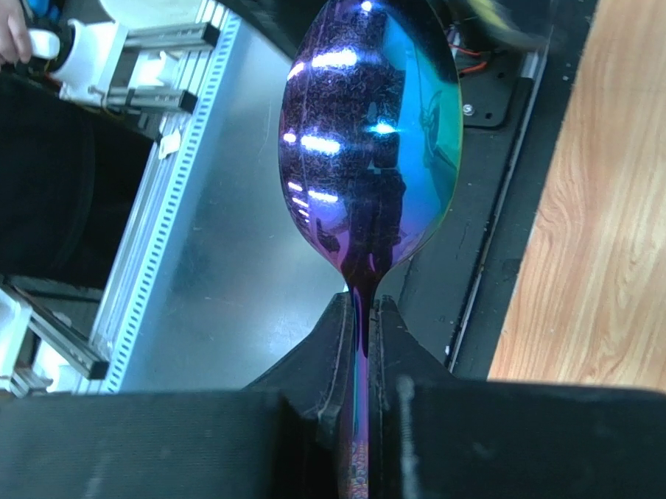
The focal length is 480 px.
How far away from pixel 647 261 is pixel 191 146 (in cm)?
61.0

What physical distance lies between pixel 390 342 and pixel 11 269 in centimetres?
89.3

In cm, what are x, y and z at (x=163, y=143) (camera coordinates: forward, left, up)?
(77.3, 26.9, 17.0)

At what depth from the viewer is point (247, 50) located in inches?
27.59

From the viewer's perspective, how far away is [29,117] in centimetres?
81.2

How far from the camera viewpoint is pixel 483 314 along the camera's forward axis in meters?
0.405

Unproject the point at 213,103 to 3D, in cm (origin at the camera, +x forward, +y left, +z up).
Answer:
(71.3, 17.5, 21.6)

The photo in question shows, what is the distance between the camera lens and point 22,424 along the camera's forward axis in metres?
0.034

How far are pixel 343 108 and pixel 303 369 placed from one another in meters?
0.057

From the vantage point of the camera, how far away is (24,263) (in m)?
0.813

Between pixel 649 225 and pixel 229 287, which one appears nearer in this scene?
pixel 649 225

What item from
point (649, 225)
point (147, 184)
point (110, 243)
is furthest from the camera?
point (110, 243)

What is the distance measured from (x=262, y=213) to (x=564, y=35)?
378mm

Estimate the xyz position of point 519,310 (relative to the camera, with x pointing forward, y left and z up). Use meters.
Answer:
(0.383, -0.155, -0.051)

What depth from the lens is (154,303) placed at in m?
0.690

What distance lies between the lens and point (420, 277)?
442mm

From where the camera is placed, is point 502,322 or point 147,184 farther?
point 147,184

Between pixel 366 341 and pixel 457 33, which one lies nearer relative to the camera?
pixel 366 341

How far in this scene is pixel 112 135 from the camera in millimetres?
910

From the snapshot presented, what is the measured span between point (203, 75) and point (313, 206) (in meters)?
0.707

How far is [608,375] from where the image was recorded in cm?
33.4

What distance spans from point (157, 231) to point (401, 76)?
680mm

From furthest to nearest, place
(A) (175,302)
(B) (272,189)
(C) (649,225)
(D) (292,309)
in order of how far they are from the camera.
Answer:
(A) (175,302), (B) (272,189), (D) (292,309), (C) (649,225)
